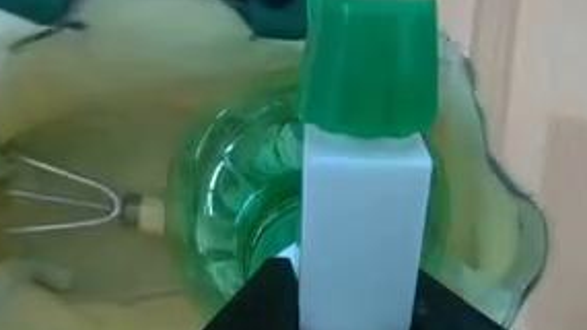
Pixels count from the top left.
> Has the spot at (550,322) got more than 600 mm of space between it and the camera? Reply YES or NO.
NO
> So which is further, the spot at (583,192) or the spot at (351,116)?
spot at (583,192)
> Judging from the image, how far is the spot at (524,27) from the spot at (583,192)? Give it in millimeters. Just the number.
90
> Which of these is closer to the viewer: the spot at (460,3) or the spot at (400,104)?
spot at (400,104)
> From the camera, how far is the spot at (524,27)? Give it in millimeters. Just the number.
348
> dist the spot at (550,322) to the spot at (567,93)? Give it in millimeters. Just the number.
117
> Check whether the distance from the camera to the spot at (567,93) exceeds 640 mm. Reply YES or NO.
NO
